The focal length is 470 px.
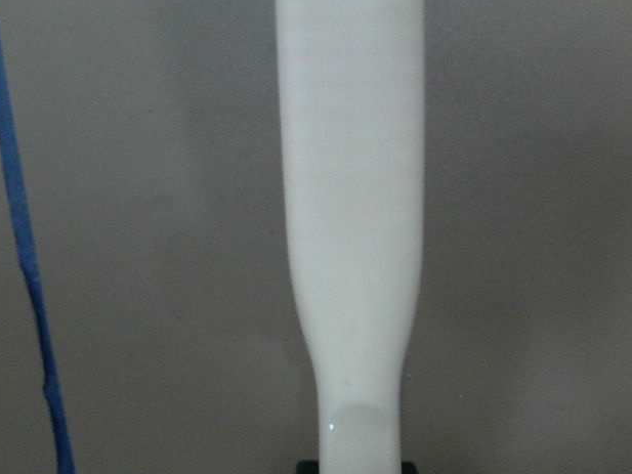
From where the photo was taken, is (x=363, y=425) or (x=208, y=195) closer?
(x=363, y=425)

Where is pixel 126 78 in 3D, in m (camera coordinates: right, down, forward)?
(-0.088, -0.074, 0.219)

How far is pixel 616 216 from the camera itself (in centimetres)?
20.7

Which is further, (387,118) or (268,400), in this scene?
(268,400)

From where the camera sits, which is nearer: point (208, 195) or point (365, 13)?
point (365, 13)

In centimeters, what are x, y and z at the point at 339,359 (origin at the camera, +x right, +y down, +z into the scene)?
(0.6, 3.1, 12.0)

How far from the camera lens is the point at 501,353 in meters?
0.218

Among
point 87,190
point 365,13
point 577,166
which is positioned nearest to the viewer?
point 365,13

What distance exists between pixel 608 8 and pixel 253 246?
0.184 m

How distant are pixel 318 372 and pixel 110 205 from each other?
150 mm

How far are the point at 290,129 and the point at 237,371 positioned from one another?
0.465ft

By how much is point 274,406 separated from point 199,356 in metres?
0.044

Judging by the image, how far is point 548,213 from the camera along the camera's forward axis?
0.209 m

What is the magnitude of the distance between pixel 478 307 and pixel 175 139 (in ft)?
0.524

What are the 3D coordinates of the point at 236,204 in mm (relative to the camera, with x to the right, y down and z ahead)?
(-37, -15, 221)

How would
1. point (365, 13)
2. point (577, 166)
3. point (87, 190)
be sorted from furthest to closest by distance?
point (87, 190) → point (577, 166) → point (365, 13)

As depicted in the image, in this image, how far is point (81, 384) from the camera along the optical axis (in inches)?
9.34

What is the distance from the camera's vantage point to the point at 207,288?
227 mm

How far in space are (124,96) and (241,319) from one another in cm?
11.8

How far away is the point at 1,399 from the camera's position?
0.242m

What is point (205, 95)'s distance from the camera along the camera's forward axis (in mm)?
217

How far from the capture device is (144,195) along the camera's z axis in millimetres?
224

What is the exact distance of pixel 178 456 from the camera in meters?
0.236
